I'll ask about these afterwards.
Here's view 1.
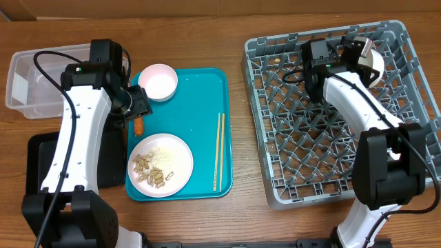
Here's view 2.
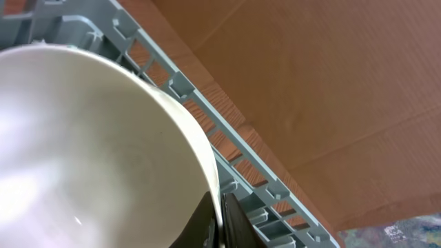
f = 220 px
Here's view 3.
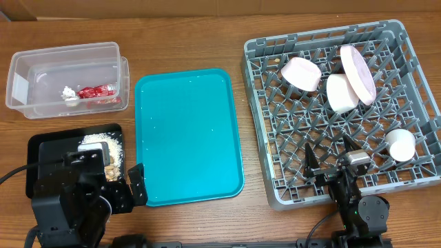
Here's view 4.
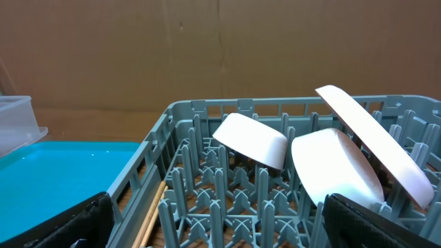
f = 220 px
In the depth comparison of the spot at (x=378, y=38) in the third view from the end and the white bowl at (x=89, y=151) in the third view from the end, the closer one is the white bowl at (x=89, y=151) in the third view from the end.
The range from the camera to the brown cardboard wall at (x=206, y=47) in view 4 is fifty-seven centimetres.
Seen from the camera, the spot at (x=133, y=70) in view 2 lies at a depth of twenty-seven centimetres.
